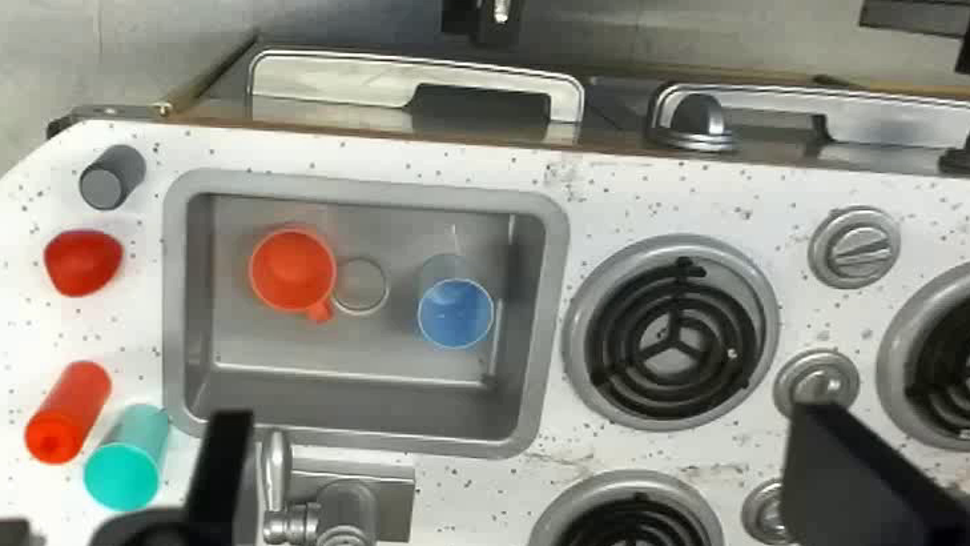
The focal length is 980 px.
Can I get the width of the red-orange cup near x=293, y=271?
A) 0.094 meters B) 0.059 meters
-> B
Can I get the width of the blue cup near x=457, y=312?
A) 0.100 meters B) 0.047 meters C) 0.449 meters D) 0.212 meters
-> B
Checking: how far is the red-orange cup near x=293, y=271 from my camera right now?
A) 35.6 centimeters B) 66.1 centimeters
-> B
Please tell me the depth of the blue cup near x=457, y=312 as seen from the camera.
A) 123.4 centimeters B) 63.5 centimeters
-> B
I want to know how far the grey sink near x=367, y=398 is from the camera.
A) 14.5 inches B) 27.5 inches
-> B
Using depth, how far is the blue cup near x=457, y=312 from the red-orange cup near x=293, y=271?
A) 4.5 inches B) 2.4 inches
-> A
